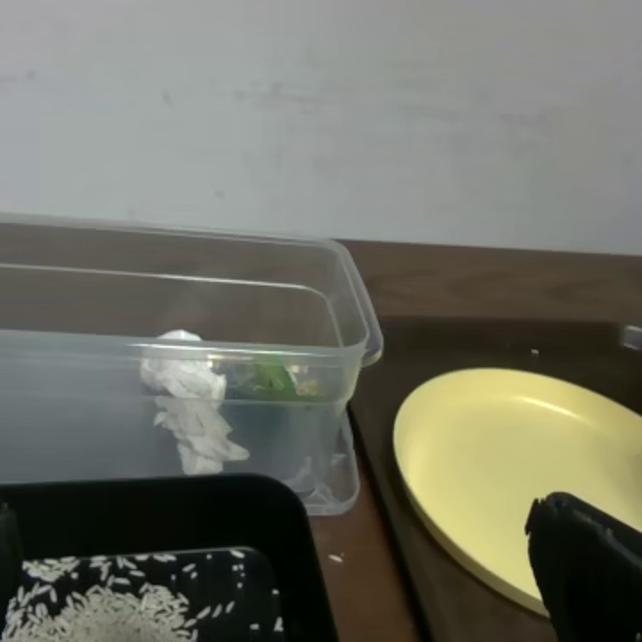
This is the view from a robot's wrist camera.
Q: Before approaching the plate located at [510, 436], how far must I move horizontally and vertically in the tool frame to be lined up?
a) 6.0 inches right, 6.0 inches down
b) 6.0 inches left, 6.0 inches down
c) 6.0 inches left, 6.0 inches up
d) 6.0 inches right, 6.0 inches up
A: a
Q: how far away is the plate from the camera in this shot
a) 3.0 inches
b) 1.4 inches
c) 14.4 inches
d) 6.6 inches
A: c
